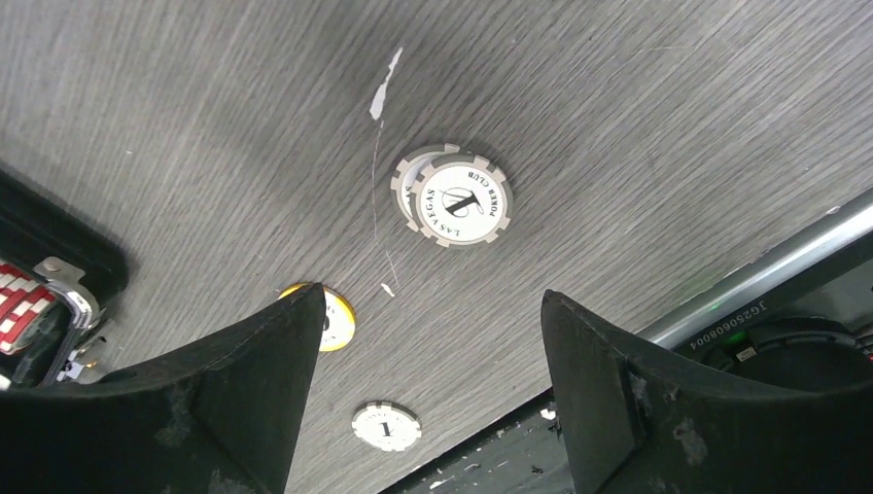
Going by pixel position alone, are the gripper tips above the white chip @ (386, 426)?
Yes.

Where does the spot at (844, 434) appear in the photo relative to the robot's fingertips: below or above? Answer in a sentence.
In the photo, the spot at (844, 434) is below the robot's fingertips.

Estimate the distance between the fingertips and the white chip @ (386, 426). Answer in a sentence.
Distance is 0.134 m.

